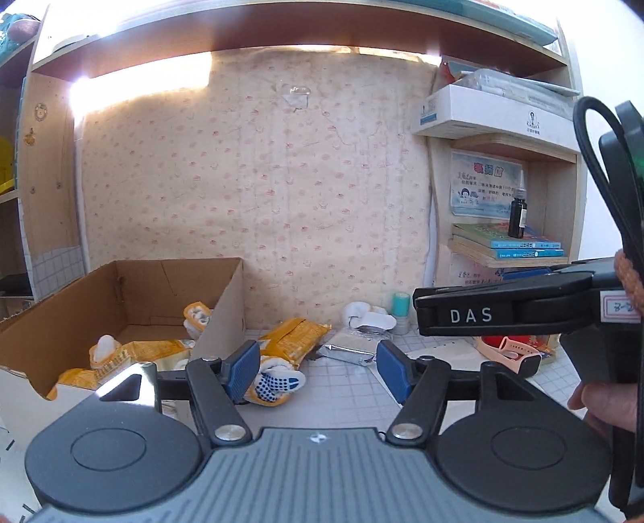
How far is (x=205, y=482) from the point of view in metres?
0.04

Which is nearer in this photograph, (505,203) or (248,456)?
(248,456)

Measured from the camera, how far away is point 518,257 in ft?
1.02

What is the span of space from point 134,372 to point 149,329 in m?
0.42

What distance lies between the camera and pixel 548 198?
35.1cm

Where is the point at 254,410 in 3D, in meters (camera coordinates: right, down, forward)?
(-0.068, 0.148, 0.294)

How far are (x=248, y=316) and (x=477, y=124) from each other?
0.41 m

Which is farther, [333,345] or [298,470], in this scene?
[333,345]

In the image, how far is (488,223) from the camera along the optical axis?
1.351ft

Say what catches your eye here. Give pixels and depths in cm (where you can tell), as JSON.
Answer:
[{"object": "open cardboard box", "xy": [226, 306]}, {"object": "yellow packet", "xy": [294, 338], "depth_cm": 37.5}, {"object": "silver foil packet", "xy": [350, 350], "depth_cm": 37.4}, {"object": "blue-dotted sock", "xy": [278, 384], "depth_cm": 29.0}, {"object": "pink watch strap", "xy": [511, 358], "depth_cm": 32.6}]

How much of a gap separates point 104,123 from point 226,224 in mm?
283

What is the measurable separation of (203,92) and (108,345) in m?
0.36

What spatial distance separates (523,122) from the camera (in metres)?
0.24

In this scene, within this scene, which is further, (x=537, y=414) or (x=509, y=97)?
(x=509, y=97)

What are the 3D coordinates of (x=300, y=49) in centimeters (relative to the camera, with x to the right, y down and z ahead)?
(-2.4, -31.4, 33.7)

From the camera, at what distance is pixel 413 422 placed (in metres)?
0.06

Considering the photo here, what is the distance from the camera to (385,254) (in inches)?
17.37

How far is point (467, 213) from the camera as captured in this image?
1.333ft
